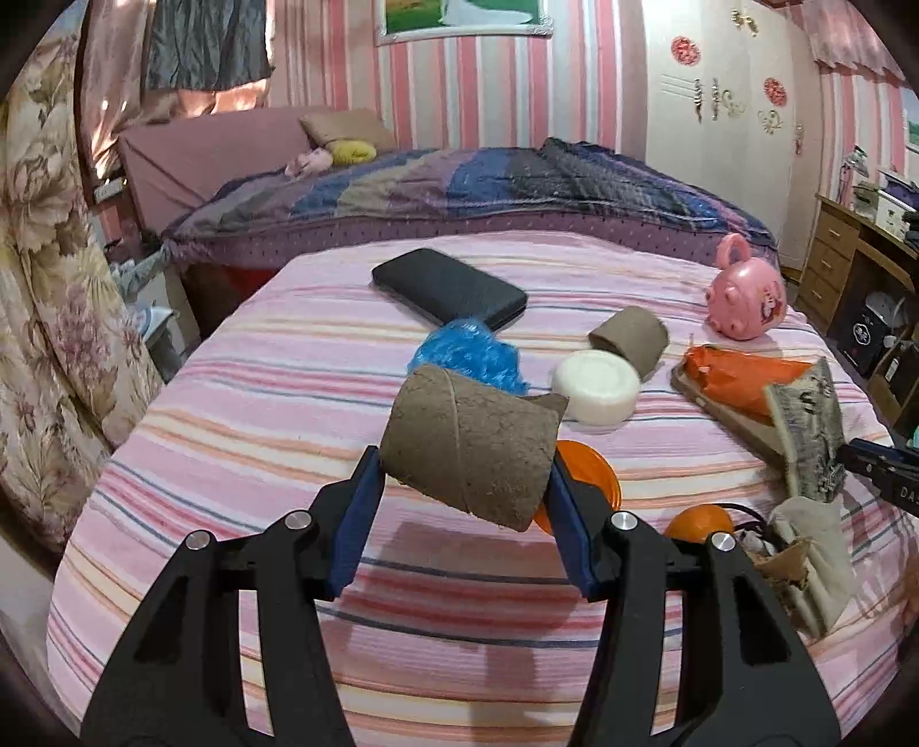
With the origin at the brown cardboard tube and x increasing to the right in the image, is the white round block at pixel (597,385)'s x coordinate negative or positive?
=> Positive.
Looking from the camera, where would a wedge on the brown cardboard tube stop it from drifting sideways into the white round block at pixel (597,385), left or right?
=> Right.
